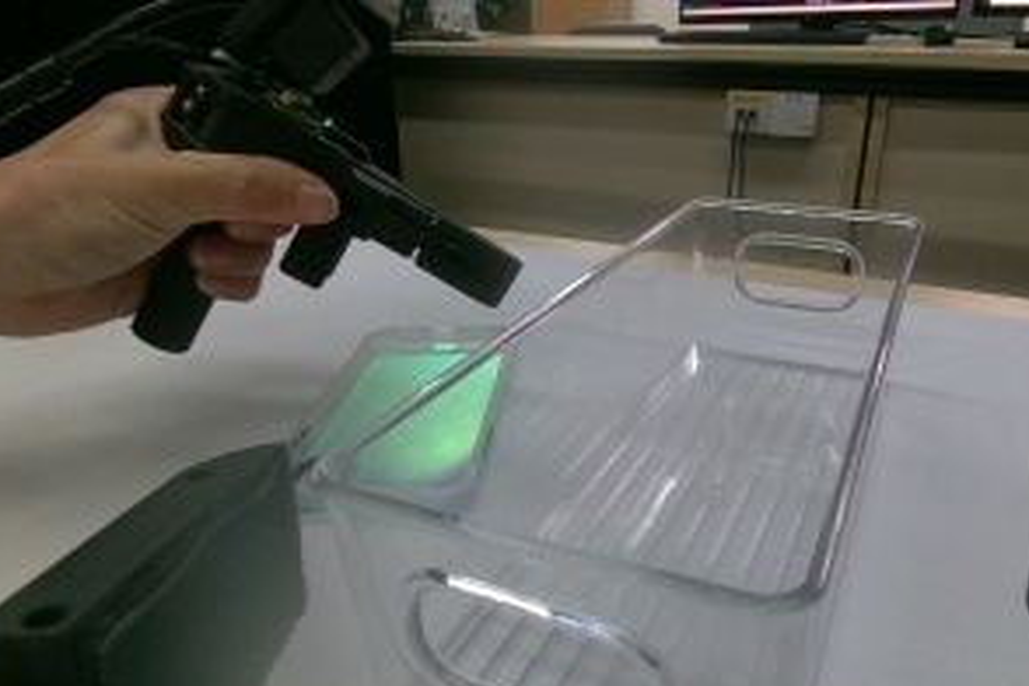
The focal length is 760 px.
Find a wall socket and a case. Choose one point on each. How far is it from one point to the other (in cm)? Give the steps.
Wall socket: at (782, 110), depth ≈ 138.5 cm
Case: at (596, 593), depth ≈ 12.7 cm
Offset in the image plane ≈ 69.2 cm
Depth offset = 138.5 − 12.7 = 125.8 cm
Straight-line distance = √(offset in the image plane² + depth offset²) = √(69.2² + 125.8²) = 143.6 cm
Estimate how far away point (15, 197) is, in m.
0.239
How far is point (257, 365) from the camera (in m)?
0.364
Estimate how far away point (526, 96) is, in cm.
155.6
